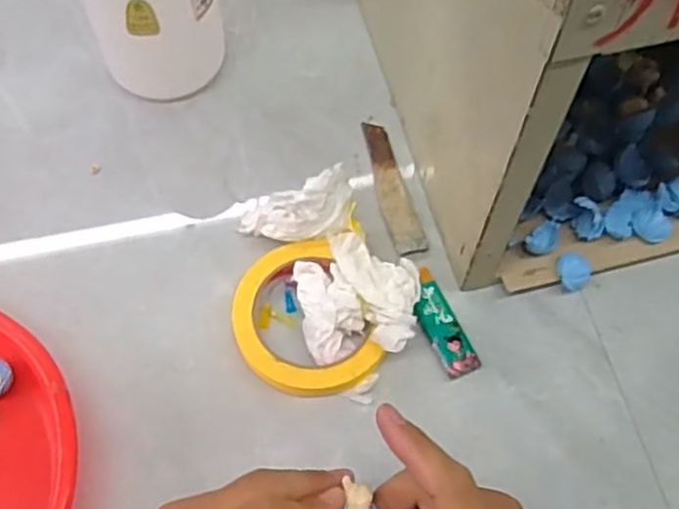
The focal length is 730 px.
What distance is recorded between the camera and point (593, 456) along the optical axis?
445 millimetres

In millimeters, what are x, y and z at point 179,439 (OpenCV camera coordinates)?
(-101, 118, 446)

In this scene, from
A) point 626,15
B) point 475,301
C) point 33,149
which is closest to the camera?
point 626,15

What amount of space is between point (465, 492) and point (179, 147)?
35.3cm

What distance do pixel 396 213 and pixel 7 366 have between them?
0.924ft

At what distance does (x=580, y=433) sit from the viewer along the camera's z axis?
45.3 centimetres

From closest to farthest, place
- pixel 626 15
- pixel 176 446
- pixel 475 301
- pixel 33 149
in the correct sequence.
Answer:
1. pixel 626 15
2. pixel 176 446
3. pixel 475 301
4. pixel 33 149

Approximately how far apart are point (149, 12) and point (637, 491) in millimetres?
438

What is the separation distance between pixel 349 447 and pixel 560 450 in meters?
0.13

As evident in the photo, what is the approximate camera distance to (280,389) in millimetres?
460

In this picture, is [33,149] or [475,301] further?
[33,149]

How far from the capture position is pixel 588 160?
52.1cm

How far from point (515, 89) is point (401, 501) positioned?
20.7 cm

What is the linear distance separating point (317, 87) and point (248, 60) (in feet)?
0.20

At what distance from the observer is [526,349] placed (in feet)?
1.58

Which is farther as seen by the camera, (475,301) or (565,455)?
(475,301)

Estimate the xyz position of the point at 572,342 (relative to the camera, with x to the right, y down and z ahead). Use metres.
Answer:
(0.155, 0.061, 0.486)

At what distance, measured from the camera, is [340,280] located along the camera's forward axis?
47.5cm

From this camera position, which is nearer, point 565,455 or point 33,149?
point 565,455

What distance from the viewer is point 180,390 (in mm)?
464

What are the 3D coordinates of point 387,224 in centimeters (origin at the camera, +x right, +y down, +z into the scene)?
(3.4, -1.9, 52.0)

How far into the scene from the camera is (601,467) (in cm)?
44.2

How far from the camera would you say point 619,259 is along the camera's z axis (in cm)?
50.1
